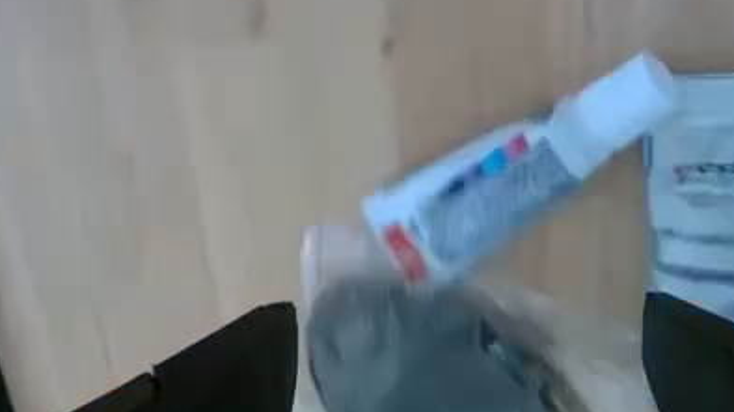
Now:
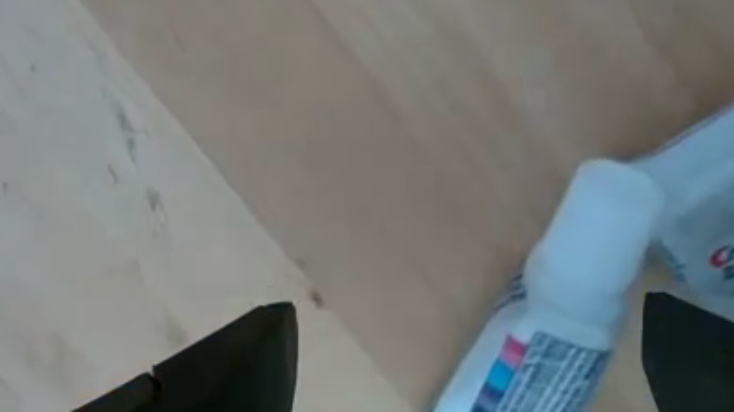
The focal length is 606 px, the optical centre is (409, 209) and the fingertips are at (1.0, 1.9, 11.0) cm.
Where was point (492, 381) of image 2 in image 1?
[486, 163]
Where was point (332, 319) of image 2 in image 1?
[388, 69]
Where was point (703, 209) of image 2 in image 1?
[693, 134]
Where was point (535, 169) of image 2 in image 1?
[607, 44]
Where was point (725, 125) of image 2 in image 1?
out of view
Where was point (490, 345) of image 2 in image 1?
[499, 139]
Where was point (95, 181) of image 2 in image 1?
out of view
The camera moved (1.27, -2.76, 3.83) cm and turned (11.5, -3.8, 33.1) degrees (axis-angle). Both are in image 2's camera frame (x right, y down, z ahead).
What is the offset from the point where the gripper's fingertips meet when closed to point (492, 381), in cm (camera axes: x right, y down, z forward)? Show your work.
Match in image 1: (486, 163)
Lens distortion: small
Corrected for the turn = (486, 163) rotated by (-11.5, 3.8, -33.1) degrees = (521, 232)
Shift in y = 232 - 381 = -149 px
Pixels from centre = 232 - 209 = 23 px
Depth = (focal length × move down - pixels from centre × move ahead) / shift = (606 × (-2.76) - 23 × 3.83) / (-149) = (-1672.56 - 88.09) / (-149) = -1760.65 / (-149) = 11.8 cm
Right of the camera = (x - centre x) × depth / focal length = (492 - 409) × 11.8 / 606 = 1.6 cm
Down from the camera = (y - centre y) × depth / focal length = (381 - 209) × 11.8 / 606 = 3.3 cm
From the fingertips = (right, down, depth) - fingertips = (1.6, 3.3, 11.8) - (1.0, 1.9, 11.0) = (0.6, 1.4, 0.8) cm
If I closed now, would that point be between the fingertips? maybe
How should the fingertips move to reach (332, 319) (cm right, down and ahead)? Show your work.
Match in image 1: (388, 69)
Lens distortion: small
Corrected for the turn = (388, 69) rotated by (-11.5, 3.8, -33.1) degrees = (389, 209)
Shift in y = 209 - 319 = -110 px
Pixels from centre = 209 - 209 = 0 px
Depth = (focal length × move down - pixels from centre × move ahead) / shift = (606 × (-2.76) - 0 × 3.83) / (-110) = (-1672.56 - 0) / (-110) = -1672.56 / (-110) = 15.2 cm
Right of the camera = (x - centre x) × depth / focal length = (332 - 409) × 15.2 / 606 = -1.9 cm
Down from the camera = (y - centre y) × depth / focal length = (319 - 209) × 15.2 / 606 = 2.8 cm
From the fingertips = (right, down, depth) - fingertips = (-1.9, 2.8, 15.2) - (1.0, 1.9, 11.0) = (-2.9, 0.9, 4.2) cm
If I closed now, would that point be between the fingertips? no
